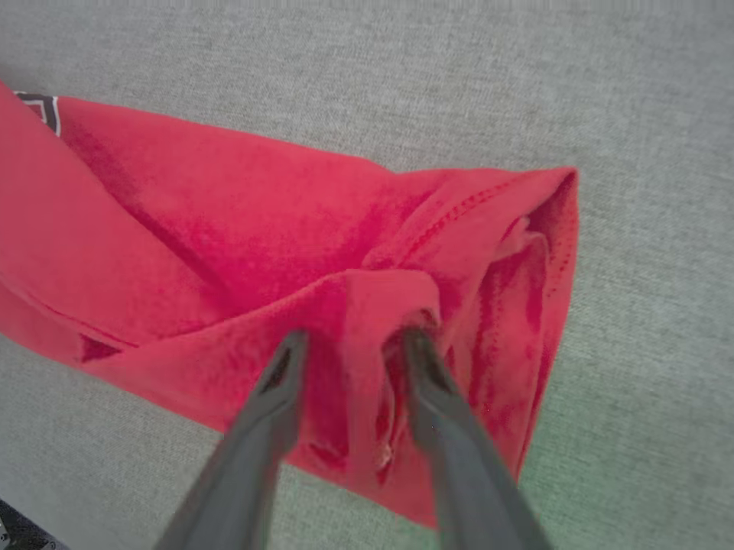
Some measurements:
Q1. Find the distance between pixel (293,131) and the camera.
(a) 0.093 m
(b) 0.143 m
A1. b

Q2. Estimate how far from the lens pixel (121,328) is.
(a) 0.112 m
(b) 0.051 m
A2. a

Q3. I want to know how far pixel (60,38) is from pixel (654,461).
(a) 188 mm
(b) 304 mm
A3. b

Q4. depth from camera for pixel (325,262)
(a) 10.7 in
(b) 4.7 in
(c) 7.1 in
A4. b

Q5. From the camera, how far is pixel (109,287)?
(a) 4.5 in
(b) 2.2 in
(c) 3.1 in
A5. a

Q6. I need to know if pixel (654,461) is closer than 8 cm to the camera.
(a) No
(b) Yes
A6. a

